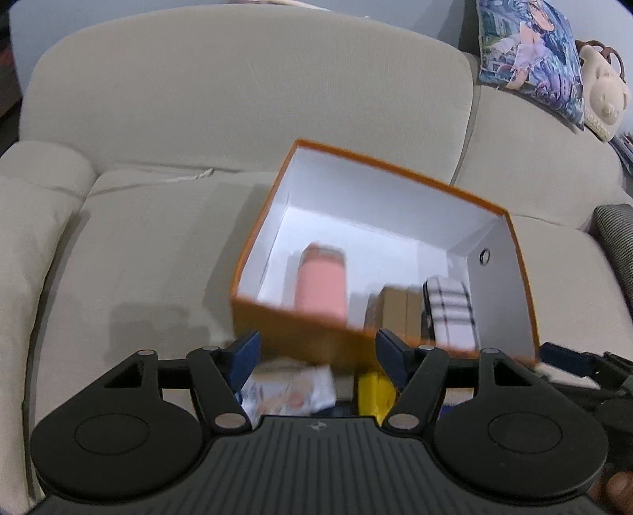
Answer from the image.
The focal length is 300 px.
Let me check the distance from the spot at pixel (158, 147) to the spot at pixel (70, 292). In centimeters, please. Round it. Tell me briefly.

It's about 29 centimeters.

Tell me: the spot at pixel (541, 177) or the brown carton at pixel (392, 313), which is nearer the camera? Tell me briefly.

The nearer one is the brown carton at pixel (392, 313).

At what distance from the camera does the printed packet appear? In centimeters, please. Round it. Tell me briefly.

26 centimeters.

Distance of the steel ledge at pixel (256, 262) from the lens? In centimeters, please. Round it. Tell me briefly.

I can't tell, because I don't see any steel ledge.

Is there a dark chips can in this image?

No.

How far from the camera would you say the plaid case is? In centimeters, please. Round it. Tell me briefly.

It's about 28 centimeters away.

